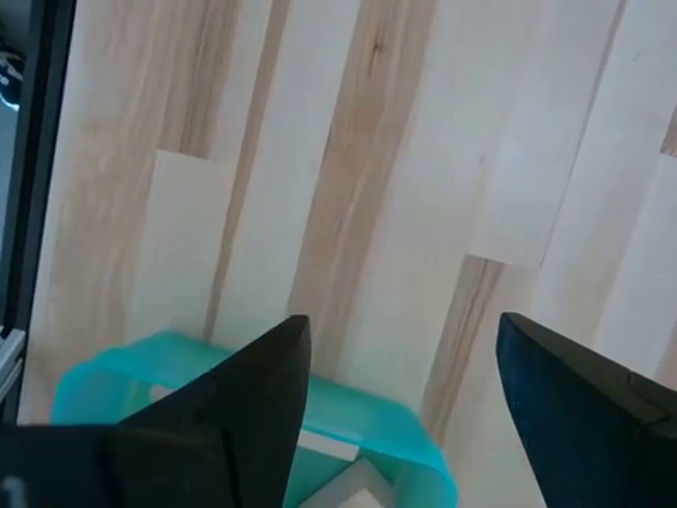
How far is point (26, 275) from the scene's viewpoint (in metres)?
0.264

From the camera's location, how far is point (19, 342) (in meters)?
0.268

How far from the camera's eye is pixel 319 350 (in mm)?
266

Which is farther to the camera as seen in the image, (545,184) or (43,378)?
(43,378)

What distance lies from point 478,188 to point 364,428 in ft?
0.456

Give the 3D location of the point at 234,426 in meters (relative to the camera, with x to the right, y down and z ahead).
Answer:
(-0.014, 0.023, 0.062)

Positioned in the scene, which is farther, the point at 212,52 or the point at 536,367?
the point at 212,52

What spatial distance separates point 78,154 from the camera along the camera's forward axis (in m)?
0.253

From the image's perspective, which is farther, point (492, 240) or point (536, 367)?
point (492, 240)

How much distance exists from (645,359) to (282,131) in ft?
0.810

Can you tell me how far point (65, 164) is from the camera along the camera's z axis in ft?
0.832

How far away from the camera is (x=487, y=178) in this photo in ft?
0.812

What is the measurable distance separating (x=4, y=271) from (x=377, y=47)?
0.240 meters

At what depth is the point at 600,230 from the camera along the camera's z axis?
0.819ft

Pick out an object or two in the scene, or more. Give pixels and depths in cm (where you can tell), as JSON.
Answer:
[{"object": "tan block", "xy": [344, 484], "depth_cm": 26.0}, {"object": "teal tray", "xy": [116, 381]}]

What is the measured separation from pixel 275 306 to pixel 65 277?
0.392ft

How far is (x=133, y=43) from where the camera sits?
0.243 meters

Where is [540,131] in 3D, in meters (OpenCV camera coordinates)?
(0.110, -0.066, 0.243)
